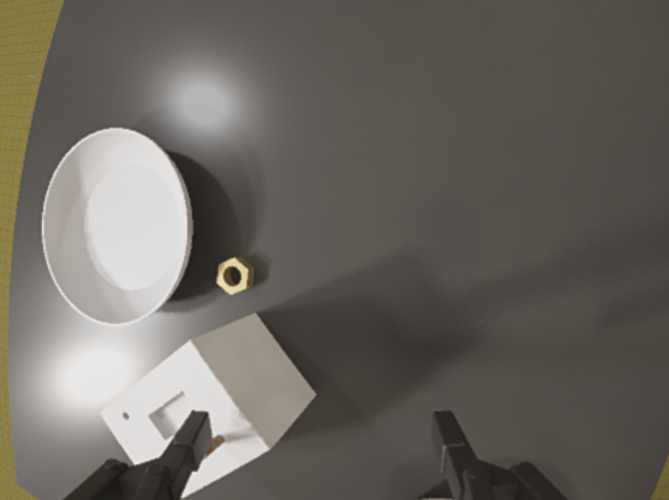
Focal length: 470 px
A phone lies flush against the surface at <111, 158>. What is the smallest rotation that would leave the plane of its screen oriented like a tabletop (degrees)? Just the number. 36
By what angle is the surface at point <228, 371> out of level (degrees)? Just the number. 90
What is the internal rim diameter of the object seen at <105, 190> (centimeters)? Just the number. 10
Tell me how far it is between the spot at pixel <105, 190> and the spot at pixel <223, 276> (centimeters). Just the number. 9
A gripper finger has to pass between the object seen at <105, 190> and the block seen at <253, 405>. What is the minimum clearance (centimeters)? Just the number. 3
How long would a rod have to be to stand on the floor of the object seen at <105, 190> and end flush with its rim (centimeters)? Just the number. 2
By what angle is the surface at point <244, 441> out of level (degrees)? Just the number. 0
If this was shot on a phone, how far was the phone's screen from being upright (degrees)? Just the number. 76
